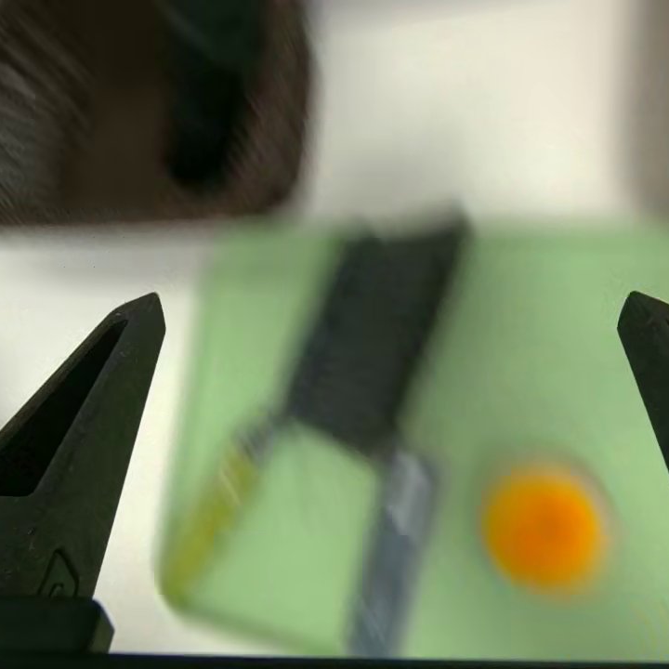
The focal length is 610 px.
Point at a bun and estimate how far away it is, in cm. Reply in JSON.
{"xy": [544, 529], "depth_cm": 29.3}
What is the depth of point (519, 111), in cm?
37.4
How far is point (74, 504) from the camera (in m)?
0.079
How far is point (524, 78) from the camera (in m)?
0.378
